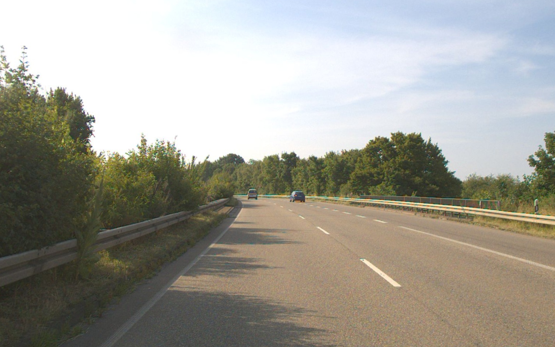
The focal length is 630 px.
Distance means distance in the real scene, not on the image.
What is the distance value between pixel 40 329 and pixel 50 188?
57.8 inches

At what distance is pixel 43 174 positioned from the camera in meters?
6.91

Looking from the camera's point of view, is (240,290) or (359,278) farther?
(359,278)

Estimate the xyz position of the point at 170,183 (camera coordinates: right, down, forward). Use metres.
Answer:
(-3.34, 0.31, 19.87)

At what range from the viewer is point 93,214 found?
29.5 feet

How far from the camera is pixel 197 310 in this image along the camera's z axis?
804 cm

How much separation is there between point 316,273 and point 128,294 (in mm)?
3838

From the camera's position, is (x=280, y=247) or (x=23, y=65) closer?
(x=23, y=65)

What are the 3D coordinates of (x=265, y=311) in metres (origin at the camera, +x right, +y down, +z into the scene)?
(-0.16, 1.69, 8.09)

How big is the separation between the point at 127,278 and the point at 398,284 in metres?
4.32

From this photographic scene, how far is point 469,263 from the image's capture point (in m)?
13.5

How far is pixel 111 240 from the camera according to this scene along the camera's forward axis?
11017mm

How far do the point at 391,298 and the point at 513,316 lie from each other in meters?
1.80

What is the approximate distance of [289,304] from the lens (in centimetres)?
844

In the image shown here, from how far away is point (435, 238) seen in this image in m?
20.3

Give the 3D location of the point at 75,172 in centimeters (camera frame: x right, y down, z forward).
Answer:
(-231, -1, 726)

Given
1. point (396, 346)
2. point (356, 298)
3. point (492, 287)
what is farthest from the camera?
point (492, 287)

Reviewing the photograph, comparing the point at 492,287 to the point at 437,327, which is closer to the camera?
the point at 437,327

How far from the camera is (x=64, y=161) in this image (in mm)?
7692

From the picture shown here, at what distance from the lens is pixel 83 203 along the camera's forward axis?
8878 millimetres

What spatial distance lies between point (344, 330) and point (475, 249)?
35.1 feet

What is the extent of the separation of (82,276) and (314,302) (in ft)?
11.1

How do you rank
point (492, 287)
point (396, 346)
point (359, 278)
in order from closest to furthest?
1. point (396, 346)
2. point (492, 287)
3. point (359, 278)
